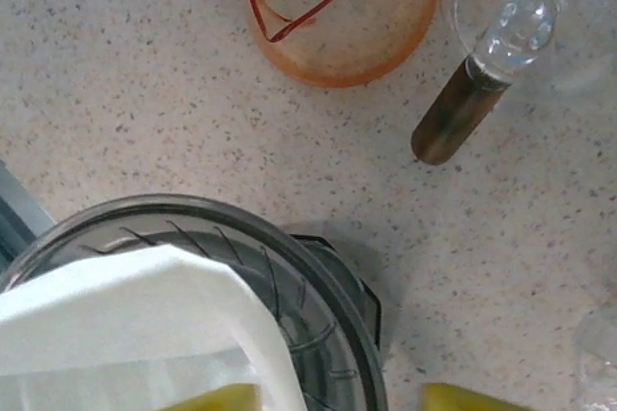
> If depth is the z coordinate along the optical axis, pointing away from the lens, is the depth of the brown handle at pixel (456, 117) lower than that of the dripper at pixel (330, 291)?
no
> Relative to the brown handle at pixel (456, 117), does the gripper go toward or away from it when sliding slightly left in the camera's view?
away from
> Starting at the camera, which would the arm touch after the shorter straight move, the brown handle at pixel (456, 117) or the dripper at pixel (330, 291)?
the dripper
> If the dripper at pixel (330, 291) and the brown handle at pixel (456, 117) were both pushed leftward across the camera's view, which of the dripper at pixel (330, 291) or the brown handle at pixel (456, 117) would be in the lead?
the dripper
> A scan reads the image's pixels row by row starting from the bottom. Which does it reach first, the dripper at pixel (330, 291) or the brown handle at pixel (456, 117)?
the dripper
